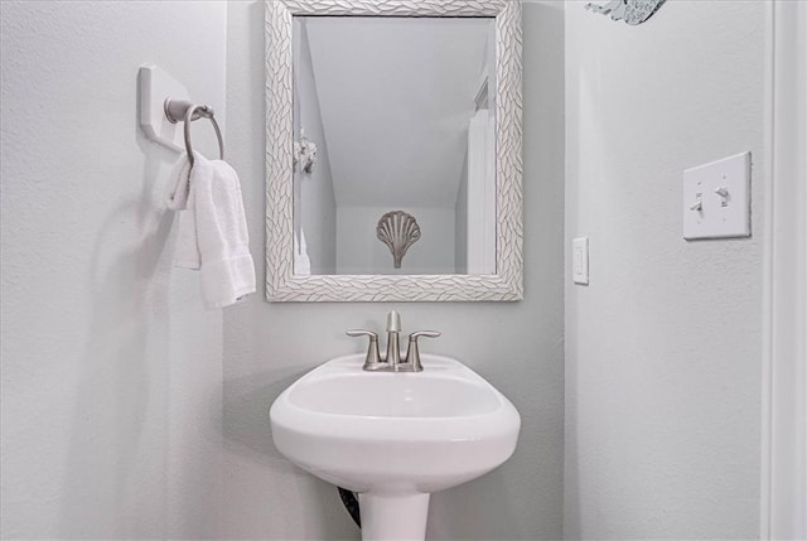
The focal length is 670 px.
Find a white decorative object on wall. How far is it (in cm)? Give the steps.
Location: (156, 106)
Opposite edges: (151, 64), (169, 148)
Apparent size = √((169 - 151)² + (148 - 64)²) = 86 px
Real size ≈ 14.2 cm
Distance from the camera = focal length × real size / apparent size = 670 × 14.2 / 86 = 110.6 cm
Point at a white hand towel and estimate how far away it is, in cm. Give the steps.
Location: (212, 230)
Opposite edges: (196, 153), (230, 304)
Apparent size = √((230 - 196)² + (304 - 153)²) = 155 px
Real size ≈ 25.8 cm
Distance from the camera = focal length × real size / apparent size = 670 × 25.8 / 155 = 111.5 cm
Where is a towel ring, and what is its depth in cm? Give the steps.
Location: (189, 116)
Opposite edges: (169, 97), (223, 158)
Apparent size = √((223 - 169)² + (158 - 97)²) = 81 px
Real size ≈ 14.1 cm
Distance from the camera = focal length × real size / apparent size = 670 × 14.1 / 81 = 116.6 cm
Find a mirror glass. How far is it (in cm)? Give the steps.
Location: (394, 144)
Opposite edges: (391, 18), (396, 273)
Apparent size = √((396 - 391)² + (273 - 18)²) = 255 px
Real size ≈ 57.4 cm
Distance from the camera = focal length × real size / apparent size = 670 × 57.4 / 255 = 150.8 cm
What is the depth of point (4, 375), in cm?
82.4
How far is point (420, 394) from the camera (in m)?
1.370
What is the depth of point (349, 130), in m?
1.530
